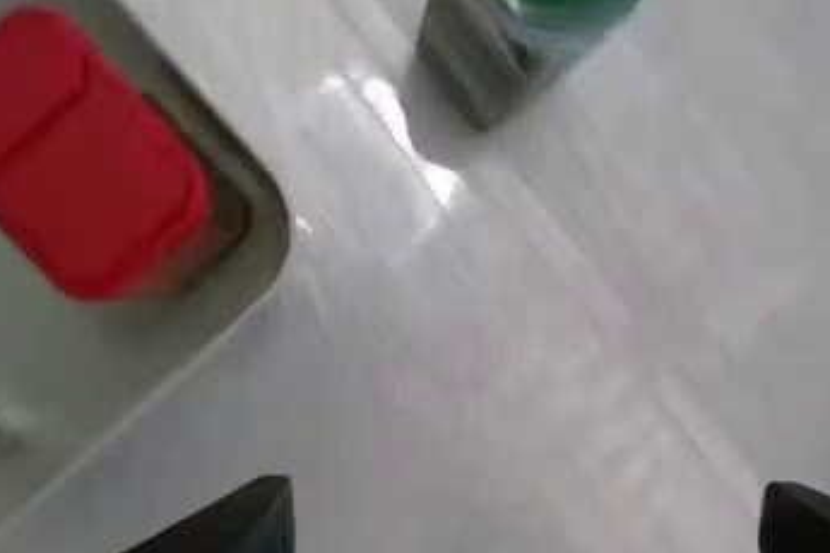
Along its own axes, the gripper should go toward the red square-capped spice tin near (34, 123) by 11.3 cm left and 4.7 cm up.
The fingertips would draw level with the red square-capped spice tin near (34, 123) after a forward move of 10.1 cm.
